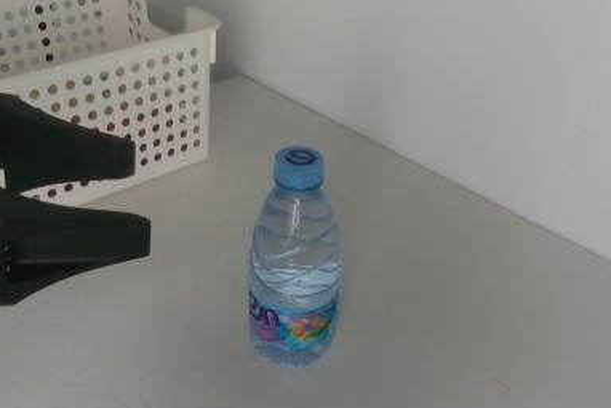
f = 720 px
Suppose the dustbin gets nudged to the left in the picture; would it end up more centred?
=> No.
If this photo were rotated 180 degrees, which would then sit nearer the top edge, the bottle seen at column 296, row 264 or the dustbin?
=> The bottle.
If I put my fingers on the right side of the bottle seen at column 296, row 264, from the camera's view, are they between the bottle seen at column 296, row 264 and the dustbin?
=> No.
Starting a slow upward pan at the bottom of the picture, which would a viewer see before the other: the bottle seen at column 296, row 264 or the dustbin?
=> The bottle.
